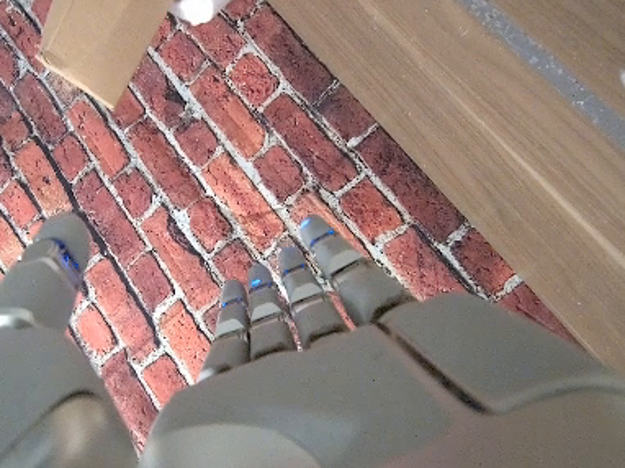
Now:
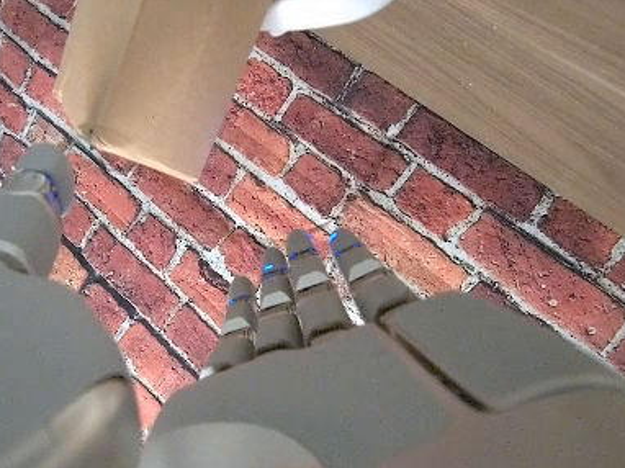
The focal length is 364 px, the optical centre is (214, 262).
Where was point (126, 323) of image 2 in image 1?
[97, 257]
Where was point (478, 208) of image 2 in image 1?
[406, 223]
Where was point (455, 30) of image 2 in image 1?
[397, 63]
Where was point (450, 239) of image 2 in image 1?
[377, 244]
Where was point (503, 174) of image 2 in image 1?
[433, 199]
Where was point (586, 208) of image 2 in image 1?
[492, 243]
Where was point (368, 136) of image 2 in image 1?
[331, 142]
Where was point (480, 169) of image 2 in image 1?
[415, 191]
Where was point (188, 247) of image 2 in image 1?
[162, 204]
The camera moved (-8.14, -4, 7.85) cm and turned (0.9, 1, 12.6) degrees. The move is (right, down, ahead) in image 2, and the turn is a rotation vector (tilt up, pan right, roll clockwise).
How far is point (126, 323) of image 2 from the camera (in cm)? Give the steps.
Match in image 1: (97, 257)
Lens distortion: small
With the camera's turn undone = (97, 257) rotated by (-0.9, -1, -12.6) degrees = (92, 289)
Disparity in x = 92 - 126 = -34 px
Pixels from centre = 92 - 214 = -122 px
Depth = (focal length · move right - pixels from centre · move ahead) / disparity = (364 · (-8.14) - (-122) · 7.85) / (-34) = (-2962.96 - (-957.7)) / (-34) = -2005.26 / (-34) = 59.0 cm
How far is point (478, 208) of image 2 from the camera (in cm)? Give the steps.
Match in image 1: (406, 223)
Lens distortion: small
With the camera's turn undone = (406, 223) rotated by (-0.9, -1, -12.6) degrees = (385, 189)
Disparity in x = 385 - 478 = -93 px
Pixels from centre = 385 - 214 = 171 px
Depth = (focal length · move right - pixels from centre · move ahead) / disparity = (364 · (-8.14) - 171 · 7.85) / (-93) = (-2962.96 - 1342.35) / (-93) = -4305.31 / (-93) = 46.3 cm
